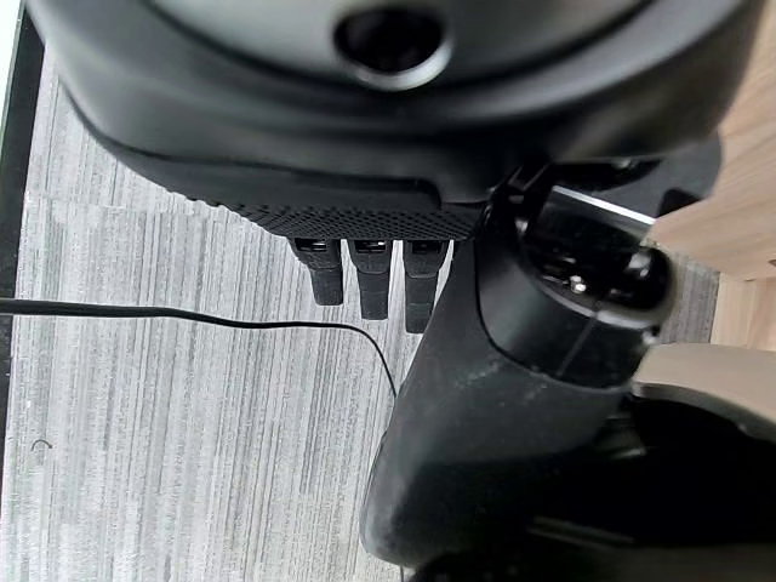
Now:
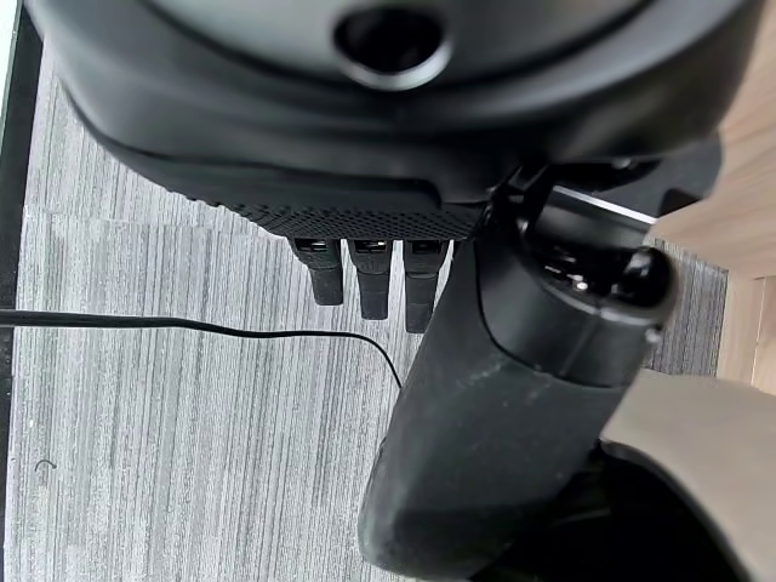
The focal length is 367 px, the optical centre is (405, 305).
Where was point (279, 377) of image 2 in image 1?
[270, 366]
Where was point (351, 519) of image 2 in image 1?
[338, 507]
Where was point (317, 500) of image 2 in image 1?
[305, 487]
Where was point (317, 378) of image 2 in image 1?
[307, 368]
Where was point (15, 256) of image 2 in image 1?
[15, 240]
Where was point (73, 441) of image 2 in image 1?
[69, 423]
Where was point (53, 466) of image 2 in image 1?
[50, 446]
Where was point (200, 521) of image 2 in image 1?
[190, 504]
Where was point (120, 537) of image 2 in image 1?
[113, 517]
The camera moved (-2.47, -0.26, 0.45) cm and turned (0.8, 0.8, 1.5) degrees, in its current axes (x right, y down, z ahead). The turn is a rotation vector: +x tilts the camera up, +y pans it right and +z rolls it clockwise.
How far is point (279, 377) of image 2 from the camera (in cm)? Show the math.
Match in image 1: (270, 366)
Lens distortion: small
With the camera's turn undone = (270, 366) rotated by (-0.8, -0.8, -1.5) degrees = (266, 375)
Parallax in x = 266 - 279 = -13 px
Pixels from centre = 266 - 405 = -139 px
Depth = (focal length · move right - pixels from centre · move ahead) / parallax = (367 · (-2.47) - (-139) · 0.45) / (-13) = (-906.49 - (-62.55)) / (-13) = -843.94 / (-13) = 64.9 cm
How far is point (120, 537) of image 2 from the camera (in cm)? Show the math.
Match in image 1: (113, 517)
Lens distortion: small
With the camera's turn undone = (113, 517) rotated by (-0.8, -0.8, -1.5) degrees = (108, 534)
Parallax in x = 108 - 120 = -12 px
Pixels from centre = 108 - 405 = -297 px
Depth = (focal length · move right - pixels from centre · move ahead) / parallax = (367 · (-2.47) - (-297) · 0.45) / (-12) = (-906.49 - (-133.65)) / (-12) = -772.84 / (-12) = 64.4 cm
